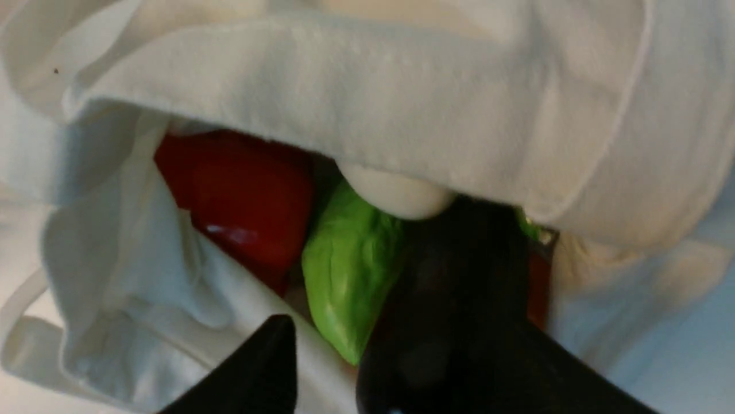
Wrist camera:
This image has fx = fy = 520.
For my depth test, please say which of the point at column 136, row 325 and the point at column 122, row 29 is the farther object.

the point at column 136, row 325

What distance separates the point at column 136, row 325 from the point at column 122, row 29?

11.4 cm

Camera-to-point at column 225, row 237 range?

19.8 cm

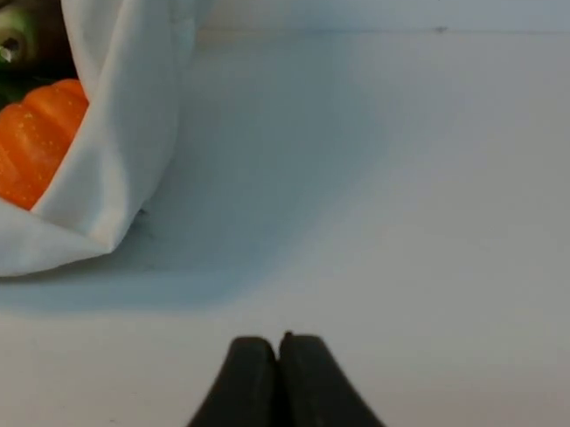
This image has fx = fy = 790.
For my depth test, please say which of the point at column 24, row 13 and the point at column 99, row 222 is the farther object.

the point at column 24, row 13

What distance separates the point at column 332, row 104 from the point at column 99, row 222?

22.4 cm

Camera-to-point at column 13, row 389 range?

28.9 cm

